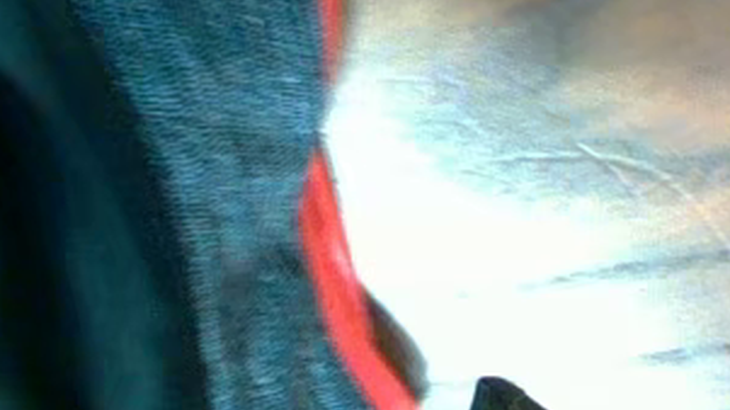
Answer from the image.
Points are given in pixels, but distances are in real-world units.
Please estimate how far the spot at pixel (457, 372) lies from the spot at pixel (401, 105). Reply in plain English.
The segment joining the spot at pixel (457, 372) and the spot at pixel (401, 105) has a length of 0.059 meters.
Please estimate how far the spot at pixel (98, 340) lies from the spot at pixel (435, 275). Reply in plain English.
The segment joining the spot at pixel (98, 340) and the spot at pixel (435, 275) has a length of 0.071 meters.
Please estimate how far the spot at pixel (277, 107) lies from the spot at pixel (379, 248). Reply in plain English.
The segment joining the spot at pixel (277, 107) and the spot at pixel (379, 248) has a length of 0.037 meters.
